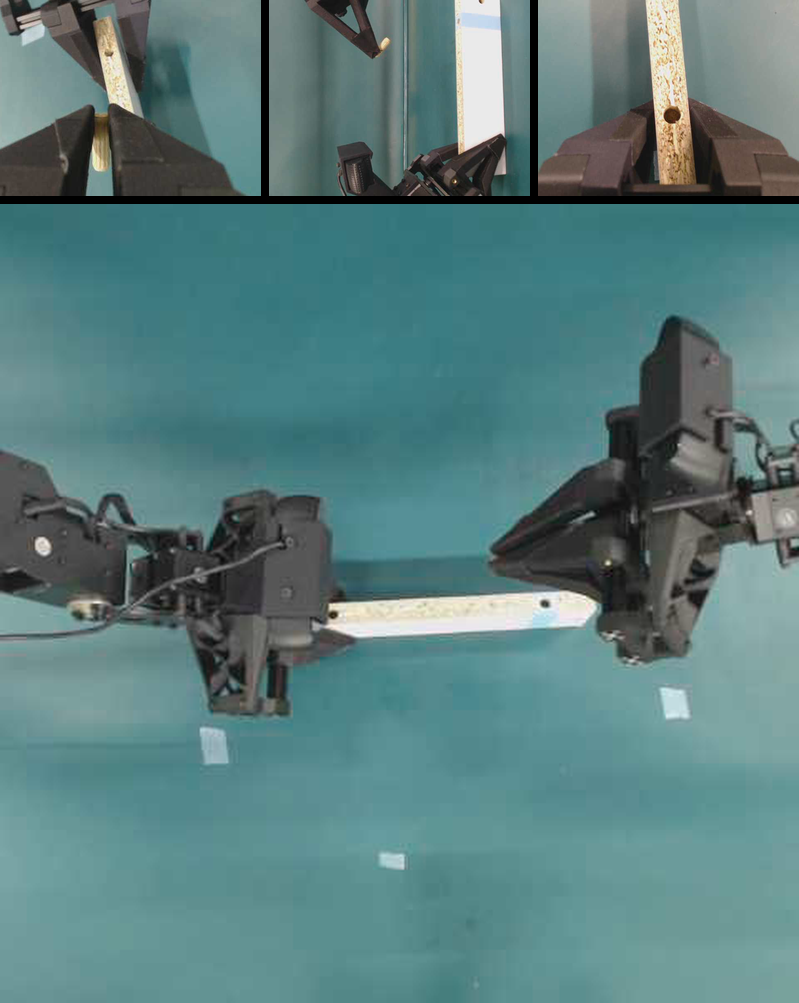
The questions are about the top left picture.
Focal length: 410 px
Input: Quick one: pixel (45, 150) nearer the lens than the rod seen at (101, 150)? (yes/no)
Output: yes
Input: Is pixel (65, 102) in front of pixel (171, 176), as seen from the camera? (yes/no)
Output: no
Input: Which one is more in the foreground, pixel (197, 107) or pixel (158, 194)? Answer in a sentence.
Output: Pixel (158, 194) is closer to the camera.
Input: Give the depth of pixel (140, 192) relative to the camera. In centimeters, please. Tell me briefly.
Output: Looks like 8.1 cm.
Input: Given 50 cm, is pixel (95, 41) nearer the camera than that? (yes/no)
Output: yes
